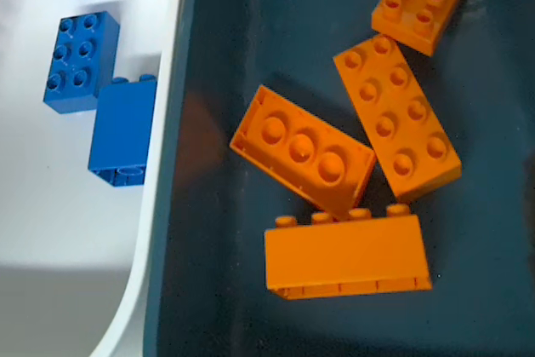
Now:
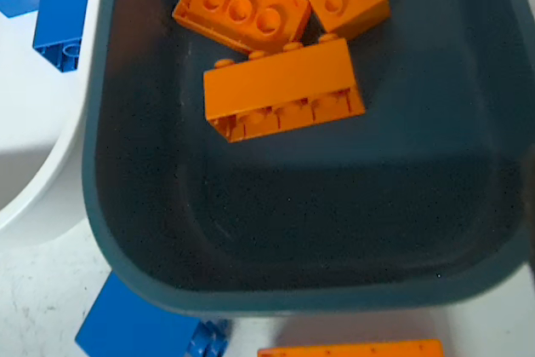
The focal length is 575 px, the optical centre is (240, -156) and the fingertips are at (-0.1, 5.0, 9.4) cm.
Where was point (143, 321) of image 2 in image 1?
out of view
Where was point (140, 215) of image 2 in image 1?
out of view
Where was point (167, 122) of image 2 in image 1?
[221, 266]
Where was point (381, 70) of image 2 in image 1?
[449, 234]
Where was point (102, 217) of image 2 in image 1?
out of view
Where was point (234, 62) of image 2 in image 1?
[296, 222]
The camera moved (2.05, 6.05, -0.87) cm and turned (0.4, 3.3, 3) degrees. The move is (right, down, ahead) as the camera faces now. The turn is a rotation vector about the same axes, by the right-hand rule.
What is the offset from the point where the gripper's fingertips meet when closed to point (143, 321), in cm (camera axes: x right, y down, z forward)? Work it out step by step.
Match in image 1: out of view, so can't triangulate
Depth by eye ≈ 20.3 cm
Right of the camera ≈ -3.4 cm
Down from the camera ≈ 15.8 cm
Offset = (right, down, depth) - fingertips = (-3.4, 15.8, 20.3) - (-0.1, 5.0, 9.4) = (-3.3, 10.8, 10.9) cm
Would closing now pinch that exact spot? no
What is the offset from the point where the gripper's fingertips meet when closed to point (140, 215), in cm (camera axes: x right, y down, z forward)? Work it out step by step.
Match in image 1: out of view, so can't triangulate
Depth by eye ≈ 21.8 cm
Right of the camera ≈ -3.8 cm
Down from the camera ≈ 13.2 cm
Offset = (right, down, depth) - fingertips = (-3.8, 13.2, 21.8) - (-0.1, 5.0, 9.4) = (-3.7, 8.2, 12.4) cm
Would closing now pinch that exact spot? no
